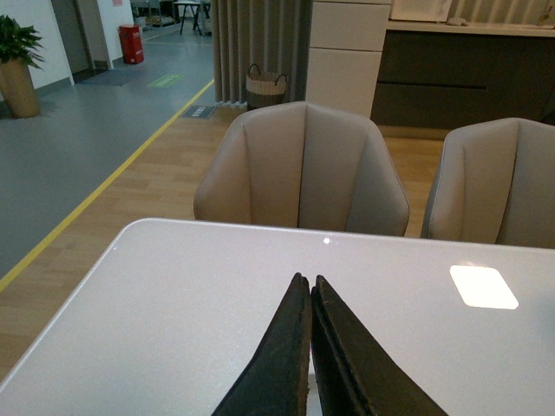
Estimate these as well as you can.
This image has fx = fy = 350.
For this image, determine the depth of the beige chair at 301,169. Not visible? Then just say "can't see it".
Looks like 80.8 centimeters.
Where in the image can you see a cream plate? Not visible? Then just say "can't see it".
can't see it
